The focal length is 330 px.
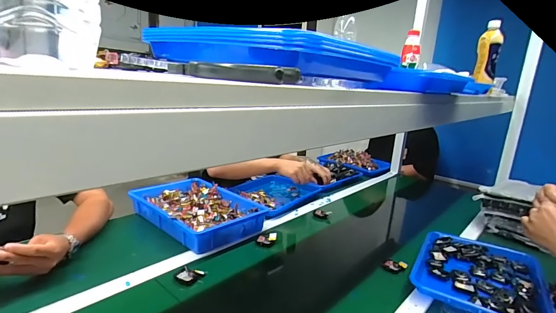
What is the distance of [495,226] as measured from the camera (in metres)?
1.013

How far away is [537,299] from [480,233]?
0.390m

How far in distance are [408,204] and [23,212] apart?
1863 mm

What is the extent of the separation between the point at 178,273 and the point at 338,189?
2.411ft

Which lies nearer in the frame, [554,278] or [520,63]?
[554,278]

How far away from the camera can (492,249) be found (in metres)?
0.834

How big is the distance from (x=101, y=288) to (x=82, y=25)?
0.580 metres

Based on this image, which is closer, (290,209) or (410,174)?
(290,209)

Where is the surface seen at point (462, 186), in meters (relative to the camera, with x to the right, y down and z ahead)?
(1.057, 0.171, 1.891)

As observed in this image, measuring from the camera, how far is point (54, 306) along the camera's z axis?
58.2 cm

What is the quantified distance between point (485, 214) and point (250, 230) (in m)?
0.740

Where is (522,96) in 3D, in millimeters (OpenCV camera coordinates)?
(893, -218, 1202)

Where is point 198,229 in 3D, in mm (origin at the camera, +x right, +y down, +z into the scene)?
(-191, 176, 790)

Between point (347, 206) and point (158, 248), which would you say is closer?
point (158, 248)

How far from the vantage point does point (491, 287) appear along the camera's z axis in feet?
2.297

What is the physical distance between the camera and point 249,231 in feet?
2.866

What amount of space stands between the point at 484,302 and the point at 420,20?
114.9cm

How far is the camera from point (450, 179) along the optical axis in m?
1.960

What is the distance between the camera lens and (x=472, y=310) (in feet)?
2.068

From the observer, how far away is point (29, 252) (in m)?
0.592

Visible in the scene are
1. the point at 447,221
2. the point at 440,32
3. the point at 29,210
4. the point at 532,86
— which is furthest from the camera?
the point at 440,32

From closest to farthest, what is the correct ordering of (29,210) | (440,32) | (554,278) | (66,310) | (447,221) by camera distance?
(66,310) < (554,278) < (29,210) < (447,221) < (440,32)

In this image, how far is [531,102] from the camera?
3.803 feet
